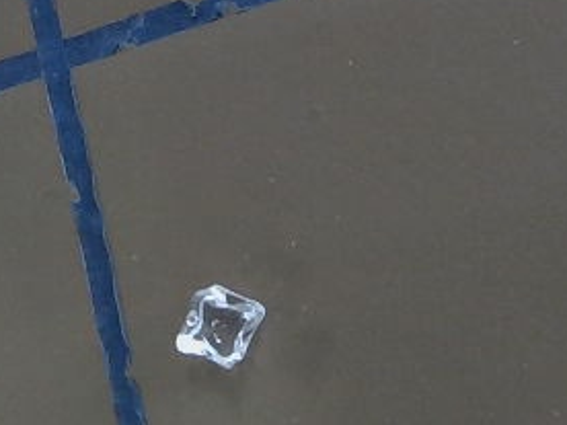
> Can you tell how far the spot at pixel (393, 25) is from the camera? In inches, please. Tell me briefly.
The spot at pixel (393, 25) is at a depth of 10.9 in.
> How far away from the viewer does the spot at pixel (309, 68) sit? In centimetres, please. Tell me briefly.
The spot at pixel (309, 68) lies at roughly 28.4 cm from the camera.
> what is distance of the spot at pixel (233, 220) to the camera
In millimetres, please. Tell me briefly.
Relative to the camera, the spot at pixel (233, 220) sits at a depth of 289 mm.
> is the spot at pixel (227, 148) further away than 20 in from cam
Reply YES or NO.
NO
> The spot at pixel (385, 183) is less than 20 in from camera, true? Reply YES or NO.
YES
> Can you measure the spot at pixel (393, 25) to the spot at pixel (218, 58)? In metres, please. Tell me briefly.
The distance from the spot at pixel (393, 25) to the spot at pixel (218, 58) is 0.054 m.
